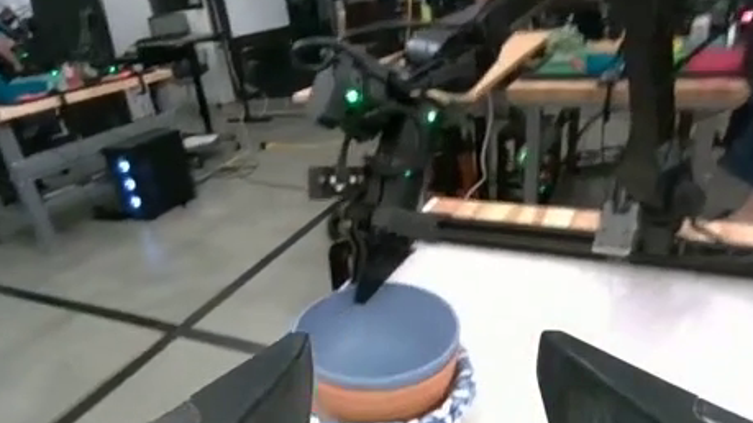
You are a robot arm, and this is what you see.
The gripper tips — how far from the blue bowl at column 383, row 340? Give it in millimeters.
427 mm from the fingertips.
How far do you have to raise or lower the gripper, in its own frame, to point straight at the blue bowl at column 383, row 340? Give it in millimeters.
It's 197 mm down.
